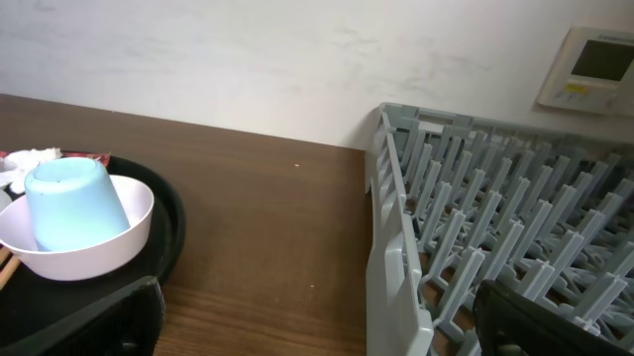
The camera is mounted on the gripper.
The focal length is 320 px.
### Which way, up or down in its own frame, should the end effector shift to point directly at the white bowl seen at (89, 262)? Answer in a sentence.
In the end effector's frame, the vertical direction toward the white bowl seen at (89, 262) is down.

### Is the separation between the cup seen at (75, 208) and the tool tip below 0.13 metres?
Nope

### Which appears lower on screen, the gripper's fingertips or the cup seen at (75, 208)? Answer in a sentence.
In the 2D image, the gripper's fingertips appear lower than the cup seen at (75, 208).

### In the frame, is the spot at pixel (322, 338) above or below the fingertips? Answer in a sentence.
The spot at pixel (322, 338) appears below the fingertips in the frame.

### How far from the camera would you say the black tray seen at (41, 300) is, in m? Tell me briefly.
Estimated at 0.266 metres.

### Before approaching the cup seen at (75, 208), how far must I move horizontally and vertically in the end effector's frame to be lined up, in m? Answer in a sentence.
In the tool frame, pointing the fingers straight at the cup seen at (75, 208) calls for a shift of 0.199 metres to the left and 0.062 metres down.

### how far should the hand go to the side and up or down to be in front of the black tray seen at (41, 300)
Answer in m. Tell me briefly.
Approximately 0.229 metres to the left and 0.134 metres down.

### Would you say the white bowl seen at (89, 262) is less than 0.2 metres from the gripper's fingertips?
Nope

